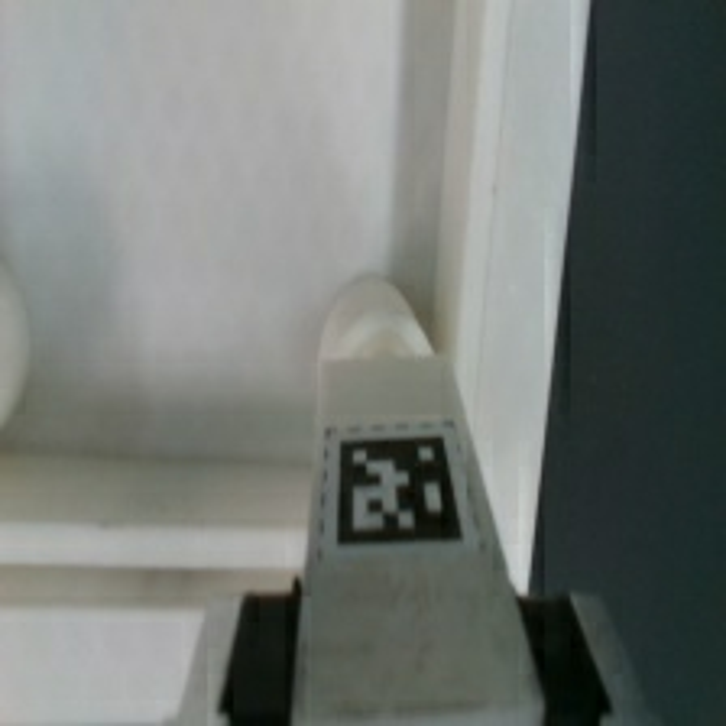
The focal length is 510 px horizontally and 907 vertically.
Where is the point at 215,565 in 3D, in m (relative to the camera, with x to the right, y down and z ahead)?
(-0.040, 0.031, 0.135)

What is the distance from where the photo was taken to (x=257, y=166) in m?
0.147

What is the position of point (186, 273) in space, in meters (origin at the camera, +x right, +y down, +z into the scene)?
(-0.053, -0.014, 0.149)

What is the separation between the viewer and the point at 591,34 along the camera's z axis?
0.158 meters

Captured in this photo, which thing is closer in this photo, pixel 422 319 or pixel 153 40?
pixel 153 40

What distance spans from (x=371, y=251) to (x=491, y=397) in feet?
0.143

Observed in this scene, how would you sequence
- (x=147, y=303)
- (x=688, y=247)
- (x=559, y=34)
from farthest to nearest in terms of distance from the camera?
(x=688, y=247), (x=147, y=303), (x=559, y=34)

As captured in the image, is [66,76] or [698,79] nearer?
[66,76]

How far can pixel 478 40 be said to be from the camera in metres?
0.128

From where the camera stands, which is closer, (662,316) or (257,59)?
(257,59)

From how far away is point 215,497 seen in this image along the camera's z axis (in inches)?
5.67

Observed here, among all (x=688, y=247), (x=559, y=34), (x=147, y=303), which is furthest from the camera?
(x=688, y=247)

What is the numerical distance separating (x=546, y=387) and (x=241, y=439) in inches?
3.56

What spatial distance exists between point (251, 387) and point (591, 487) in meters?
0.119

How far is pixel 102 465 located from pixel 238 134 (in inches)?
2.63

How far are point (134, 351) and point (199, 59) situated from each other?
0.167ft

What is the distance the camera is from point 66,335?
14.6 cm

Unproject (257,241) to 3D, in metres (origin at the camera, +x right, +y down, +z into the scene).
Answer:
(-0.033, -0.019, 0.150)

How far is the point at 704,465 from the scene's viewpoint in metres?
0.188

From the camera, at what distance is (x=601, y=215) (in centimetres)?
16.7

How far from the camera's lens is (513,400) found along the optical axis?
0.141 metres

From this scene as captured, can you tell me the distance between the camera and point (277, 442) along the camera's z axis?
0.525 ft
